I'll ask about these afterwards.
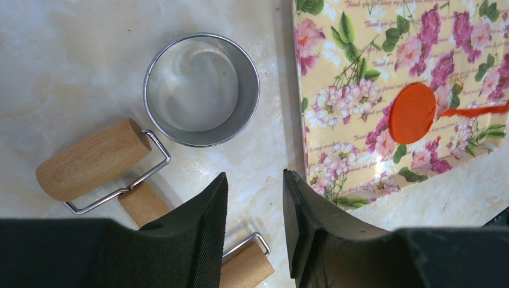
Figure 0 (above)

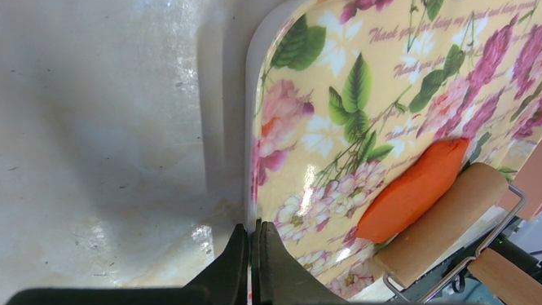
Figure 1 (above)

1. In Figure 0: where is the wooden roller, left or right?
left
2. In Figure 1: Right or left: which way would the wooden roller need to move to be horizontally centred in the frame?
left
